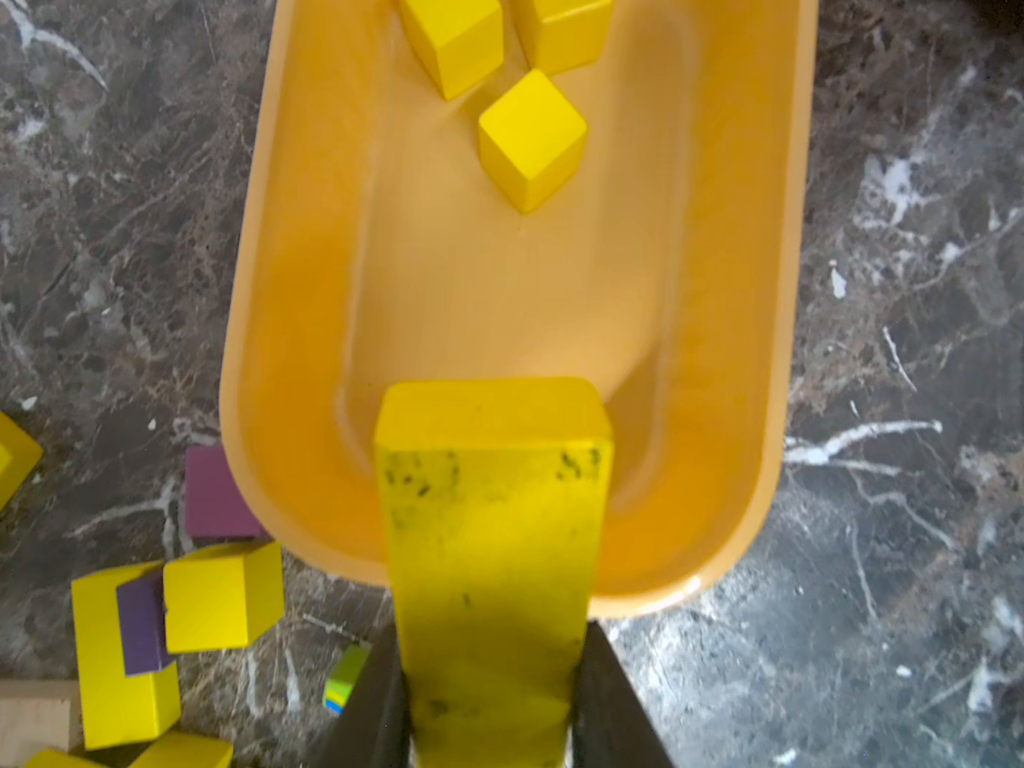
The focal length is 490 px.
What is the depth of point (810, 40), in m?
0.144
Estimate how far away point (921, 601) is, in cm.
19.6
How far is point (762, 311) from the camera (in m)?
0.145
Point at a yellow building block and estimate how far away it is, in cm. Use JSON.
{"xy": [491, 455], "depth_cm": 5.7}
